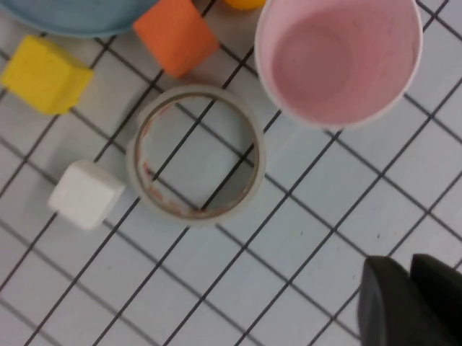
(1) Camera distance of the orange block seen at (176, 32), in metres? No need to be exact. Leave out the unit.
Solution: 0.27
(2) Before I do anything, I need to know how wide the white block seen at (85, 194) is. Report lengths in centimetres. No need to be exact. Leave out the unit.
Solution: 4
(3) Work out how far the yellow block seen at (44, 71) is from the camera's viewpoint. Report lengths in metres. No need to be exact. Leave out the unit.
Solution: 0.28
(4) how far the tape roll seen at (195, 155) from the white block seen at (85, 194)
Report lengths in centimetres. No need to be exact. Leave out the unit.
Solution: 8
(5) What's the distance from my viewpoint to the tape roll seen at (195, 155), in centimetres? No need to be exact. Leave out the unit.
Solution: 31
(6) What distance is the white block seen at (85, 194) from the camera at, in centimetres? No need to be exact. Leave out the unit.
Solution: 29
